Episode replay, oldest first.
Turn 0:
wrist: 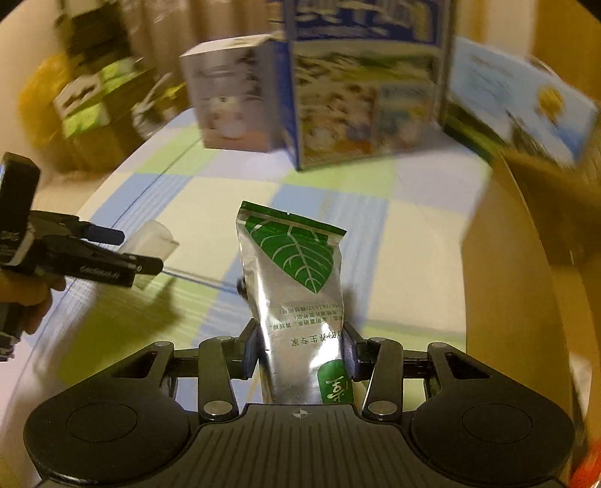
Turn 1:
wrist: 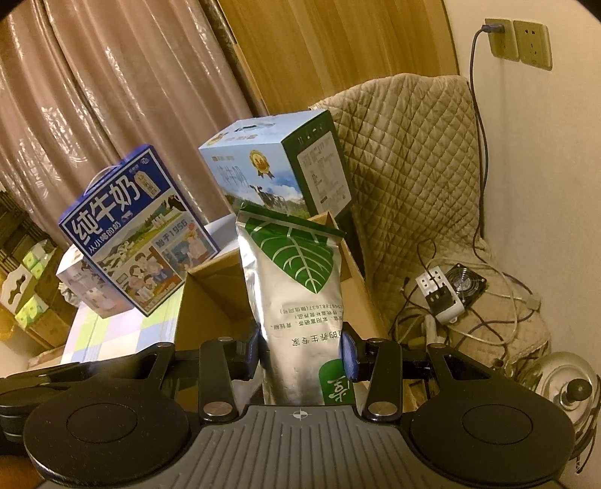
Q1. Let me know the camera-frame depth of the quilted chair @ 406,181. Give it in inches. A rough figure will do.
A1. Approximately 25 inches.

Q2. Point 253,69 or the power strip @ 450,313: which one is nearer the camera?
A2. Point 253,69.

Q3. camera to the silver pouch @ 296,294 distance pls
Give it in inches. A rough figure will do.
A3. Approximately 5 inches.

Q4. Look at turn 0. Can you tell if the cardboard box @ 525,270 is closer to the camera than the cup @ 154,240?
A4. Yes.

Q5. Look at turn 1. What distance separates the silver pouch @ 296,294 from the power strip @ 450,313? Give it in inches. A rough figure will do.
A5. Approximately 23 inches.

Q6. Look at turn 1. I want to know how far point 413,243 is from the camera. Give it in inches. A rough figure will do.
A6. Approximately 28 inches.

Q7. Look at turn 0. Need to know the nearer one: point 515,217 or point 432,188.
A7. Point 515,217.

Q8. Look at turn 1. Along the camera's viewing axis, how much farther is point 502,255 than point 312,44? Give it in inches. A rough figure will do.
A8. Approximately 8 inches.

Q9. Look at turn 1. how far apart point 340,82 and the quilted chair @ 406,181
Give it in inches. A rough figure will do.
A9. Approximately 11 inches.

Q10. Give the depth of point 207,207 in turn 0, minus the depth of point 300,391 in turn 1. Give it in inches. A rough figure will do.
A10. 9 inches.

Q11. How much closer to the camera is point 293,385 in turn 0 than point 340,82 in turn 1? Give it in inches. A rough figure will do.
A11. 16 inches.

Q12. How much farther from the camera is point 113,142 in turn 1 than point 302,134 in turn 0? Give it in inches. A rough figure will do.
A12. 32 inches.

